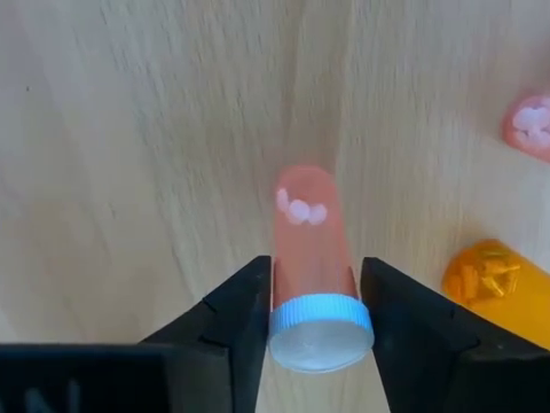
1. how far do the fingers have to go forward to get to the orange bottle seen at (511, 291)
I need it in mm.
36 millimeters
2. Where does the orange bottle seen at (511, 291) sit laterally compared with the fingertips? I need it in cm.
8.4 centimeters to the right
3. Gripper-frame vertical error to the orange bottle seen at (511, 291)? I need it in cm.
2.9 centimeters down
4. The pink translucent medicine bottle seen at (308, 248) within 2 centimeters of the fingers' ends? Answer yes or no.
yes
